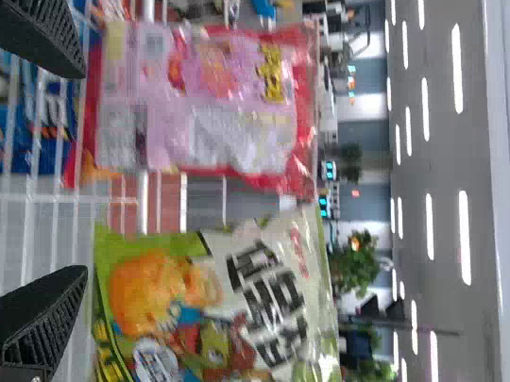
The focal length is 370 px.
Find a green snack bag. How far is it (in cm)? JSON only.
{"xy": [199, 311], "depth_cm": 31.0}
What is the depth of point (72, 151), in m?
0.334
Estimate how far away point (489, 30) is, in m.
0.326
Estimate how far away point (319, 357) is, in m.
0.309
